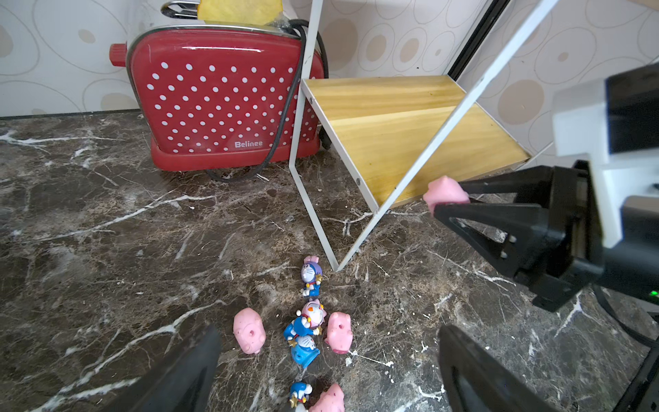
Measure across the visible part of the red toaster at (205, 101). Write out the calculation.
Actual size ≈ 18.5 cm
Opposite edges: (205, 24), (205, 169)
Size in pixels = 169 − 24 = 145 px
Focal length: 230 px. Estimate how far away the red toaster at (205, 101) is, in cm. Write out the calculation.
Distance from the camera = focal length × actual size ÷ size in pixels = 230 × 18.5 ÷ 145 = 29.3 cm
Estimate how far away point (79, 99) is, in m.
0.401
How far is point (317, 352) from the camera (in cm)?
27.3
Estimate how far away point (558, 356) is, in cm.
36.4
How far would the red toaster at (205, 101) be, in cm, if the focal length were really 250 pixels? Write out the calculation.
Distance from the camera = focal length × actual size ÷ size in pixels = 250 × 18.5 ÷ 145 = 31.9 cm
